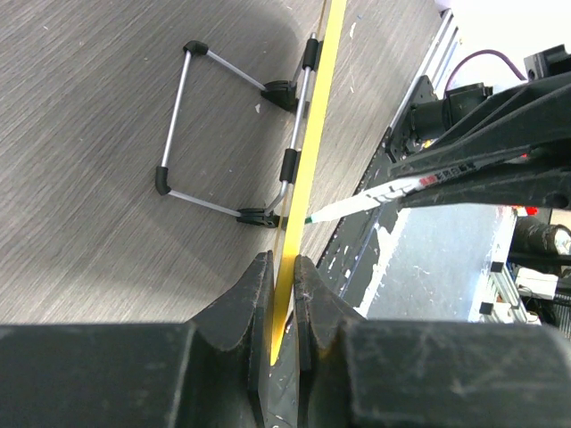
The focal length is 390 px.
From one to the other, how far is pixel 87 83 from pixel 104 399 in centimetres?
33.9

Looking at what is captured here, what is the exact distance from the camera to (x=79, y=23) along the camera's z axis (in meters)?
0.31

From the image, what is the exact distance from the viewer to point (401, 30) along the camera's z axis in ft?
2.16

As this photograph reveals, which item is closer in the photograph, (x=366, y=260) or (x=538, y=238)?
(x=366, y=260)

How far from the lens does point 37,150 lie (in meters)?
0.29

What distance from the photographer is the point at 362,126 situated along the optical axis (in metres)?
0.57

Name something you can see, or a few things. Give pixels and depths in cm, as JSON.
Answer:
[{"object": "marker", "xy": [360, 203], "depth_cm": 21.1}]

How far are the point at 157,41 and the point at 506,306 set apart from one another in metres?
0.98

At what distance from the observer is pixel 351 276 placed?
1.781 ft

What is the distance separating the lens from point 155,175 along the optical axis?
350 mm

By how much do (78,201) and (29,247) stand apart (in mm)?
48

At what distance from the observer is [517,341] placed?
3.2 cm

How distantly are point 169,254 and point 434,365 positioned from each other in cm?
35.0

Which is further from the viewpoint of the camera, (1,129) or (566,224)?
(566,224)

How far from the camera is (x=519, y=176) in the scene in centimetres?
17.2

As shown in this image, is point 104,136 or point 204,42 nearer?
point 104,136

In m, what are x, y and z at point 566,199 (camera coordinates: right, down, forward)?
(0.119, -0.006, 0.161)

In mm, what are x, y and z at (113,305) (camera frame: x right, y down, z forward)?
(-144, 77, 323)
